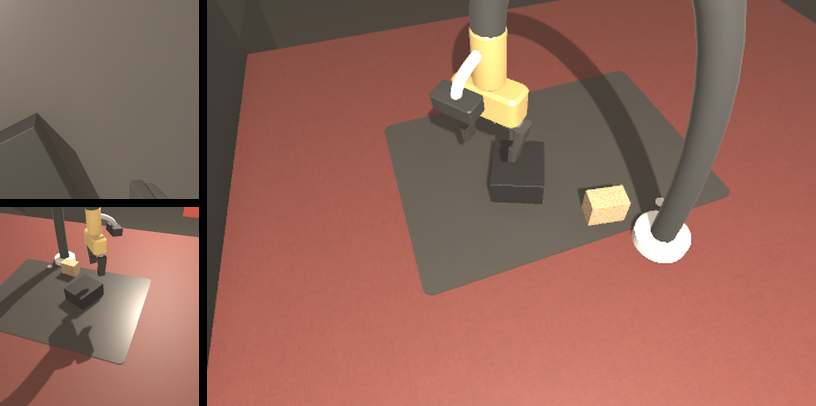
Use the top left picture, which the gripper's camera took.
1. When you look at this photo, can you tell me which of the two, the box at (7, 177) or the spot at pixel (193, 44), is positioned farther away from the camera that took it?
spot at pixel (193, 44)
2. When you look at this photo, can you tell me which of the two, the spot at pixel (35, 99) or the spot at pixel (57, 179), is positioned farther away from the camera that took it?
spot at pixel (35, 99)
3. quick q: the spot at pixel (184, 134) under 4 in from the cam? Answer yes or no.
No.
